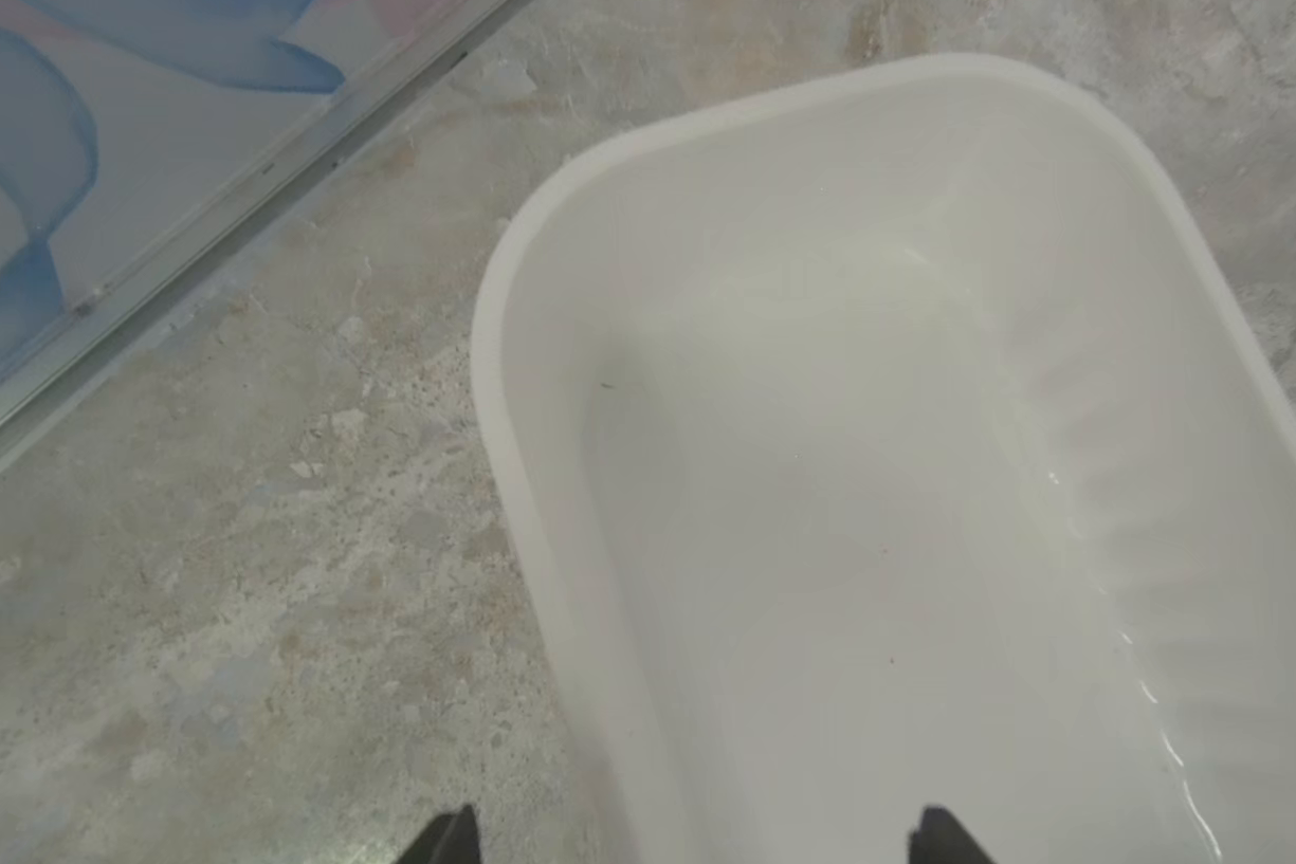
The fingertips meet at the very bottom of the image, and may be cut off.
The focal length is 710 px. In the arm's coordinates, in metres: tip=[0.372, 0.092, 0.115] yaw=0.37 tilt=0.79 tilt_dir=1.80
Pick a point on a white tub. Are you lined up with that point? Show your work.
White tub: pixel (932, 532)
Spot straight below the gripper: (636, 772)
Offset right in the image: about 0.085 m
Offset up in the image: about 0.058 m
Image right, in the arm's axes = (cos(yaw), sin(yaw)) = (cos(0.37), sin(0.37)) = (0.932, 0.362)
Image up, in the arm's axes = (-sin(yaw), cos(yaw)) = (-0.362, 0.932)
Move = offset right * image right + offset up * image up = 0.085 * (0.932, 0.362) + 0.058 * (-0.362, 0.932) = (0.058, 0.085) m
New position = tip + move = (0.372, 0.092) + (0.058, 0.085) = (0.430, 0.177) m
Distance to move = sqrt(0.058^2 + 0.085^2) = 0.103 m
Lined up (within 0.02 m)? 0.103 >= 0.02, so no
